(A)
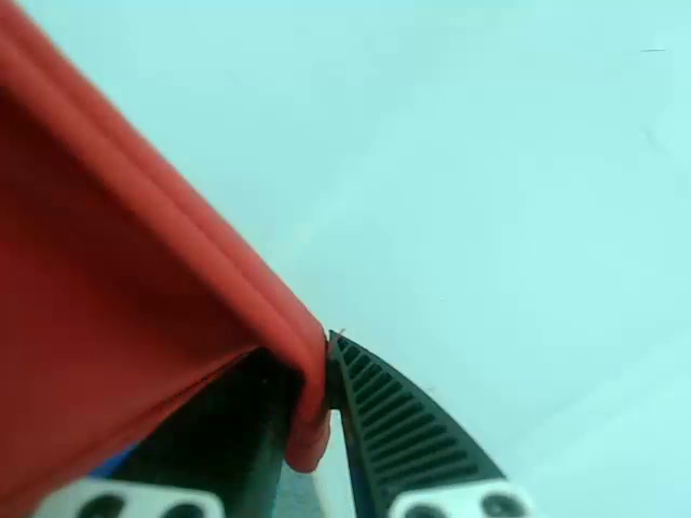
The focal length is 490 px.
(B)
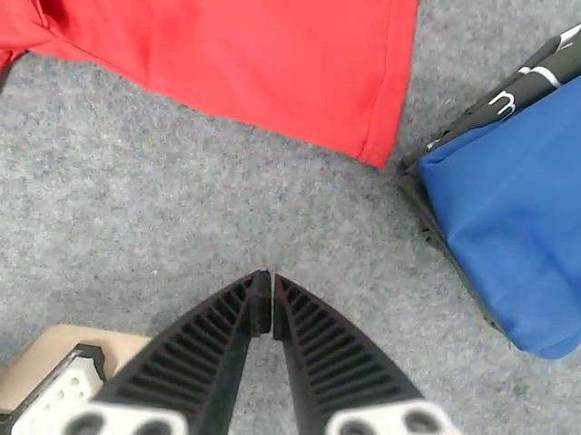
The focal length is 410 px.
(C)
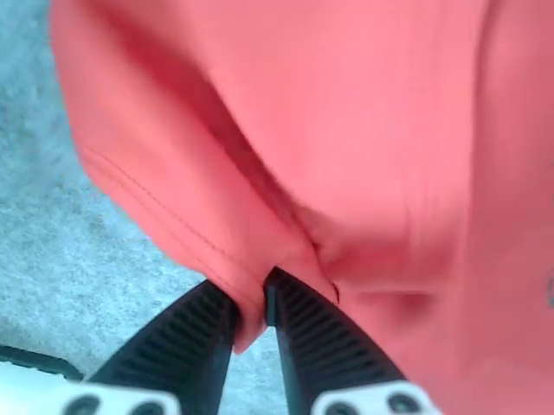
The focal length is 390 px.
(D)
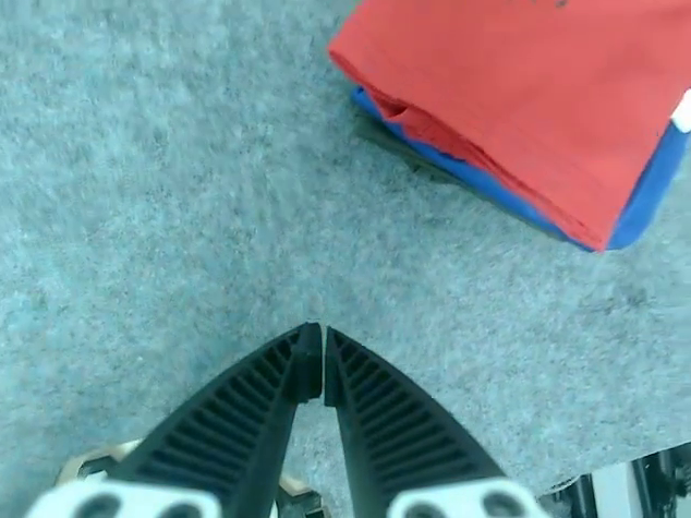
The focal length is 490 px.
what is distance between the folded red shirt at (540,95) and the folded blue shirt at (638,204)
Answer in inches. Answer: Roughly 2.7 inches in a straight line.
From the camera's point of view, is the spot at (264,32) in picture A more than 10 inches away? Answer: Yes
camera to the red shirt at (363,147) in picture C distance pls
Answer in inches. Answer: That's 5.1 inches.
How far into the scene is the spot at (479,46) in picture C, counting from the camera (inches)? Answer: About 4.5 inches.
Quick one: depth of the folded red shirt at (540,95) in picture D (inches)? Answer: Maybe 8.2 inches.
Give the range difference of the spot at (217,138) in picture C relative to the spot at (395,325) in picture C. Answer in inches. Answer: Roughly -1.5 inches.
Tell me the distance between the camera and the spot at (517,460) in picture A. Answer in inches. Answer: The camera is 21.7 inches from the spot at (517,460) in picture A.
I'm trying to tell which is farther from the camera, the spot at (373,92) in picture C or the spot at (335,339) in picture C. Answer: Probably the spot at (373,92) in picture C.
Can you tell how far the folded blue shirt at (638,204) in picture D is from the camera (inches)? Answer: It's roughly 8.7 inches from the lens.
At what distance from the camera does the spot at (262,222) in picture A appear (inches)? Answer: 28.0 inches, roughly.
